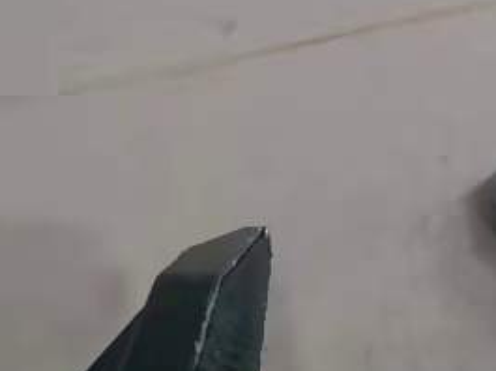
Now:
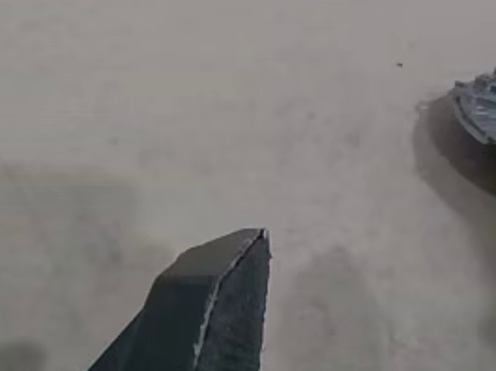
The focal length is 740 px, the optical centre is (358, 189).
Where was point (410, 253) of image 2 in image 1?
[475, 323]
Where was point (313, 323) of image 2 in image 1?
out of view
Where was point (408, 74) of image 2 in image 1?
[454, 159]
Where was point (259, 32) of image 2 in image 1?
[326, 129]
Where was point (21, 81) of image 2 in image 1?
[144, 189]
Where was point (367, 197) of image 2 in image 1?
[434, 275]
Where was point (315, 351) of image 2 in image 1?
out of view
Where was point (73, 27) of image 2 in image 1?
[176, 135]
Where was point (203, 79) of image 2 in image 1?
[288, 177]
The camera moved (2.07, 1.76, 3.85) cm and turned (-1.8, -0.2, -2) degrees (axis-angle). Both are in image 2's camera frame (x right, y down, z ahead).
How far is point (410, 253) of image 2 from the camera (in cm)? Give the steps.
Same point in image 1: (475, 323)
Lens distortion: small
Without the rotation = (475, 323) rotated by (1.8, 0.2, 2) degrees = (473, 303)
Parallax in x = 473 - 410 = 63 px
Pixels from centre = 473 - 358 = 115 px
Depth = (focal length * move right - pixels from centre * move ahead) / parallax = (740 * 2.07 - 115 * 3.85) / 63 = (1531.8 - 442.75) / 63 = 1089.05 / 63 = 17.3 cm
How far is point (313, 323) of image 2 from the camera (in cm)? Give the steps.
Same point in image 1: out of view, so can't triangulate
Depth by eye ~ 15.2 cm
